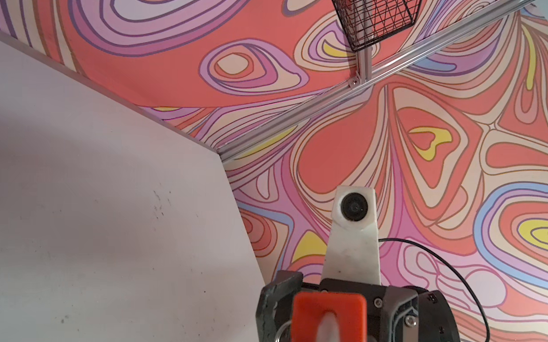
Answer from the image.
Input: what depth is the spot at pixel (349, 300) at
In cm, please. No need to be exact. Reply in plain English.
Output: The range from the camera to the spot at pixel (349, 300) is 7 centimeters.
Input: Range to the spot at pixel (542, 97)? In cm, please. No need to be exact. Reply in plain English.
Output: In this image, the depth of the spot at pixel (542, 97) is roughly 66 centimeters.
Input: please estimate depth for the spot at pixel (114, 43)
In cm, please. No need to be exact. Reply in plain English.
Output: The distance from the camera to the spot at pixel (114, 43) is 50 centimeters.
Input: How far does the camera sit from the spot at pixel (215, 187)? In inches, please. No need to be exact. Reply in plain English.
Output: The camera sees the spot at pixel (215, 187) at a depth of 29 inches.
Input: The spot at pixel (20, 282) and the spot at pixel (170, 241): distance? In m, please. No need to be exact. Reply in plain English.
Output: Measured in 3D, the distance from the spot at pixel (20, 282) to the spot at pixel (170, 241) is 0.21 meters.
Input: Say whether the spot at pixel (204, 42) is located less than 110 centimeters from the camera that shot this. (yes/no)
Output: yes
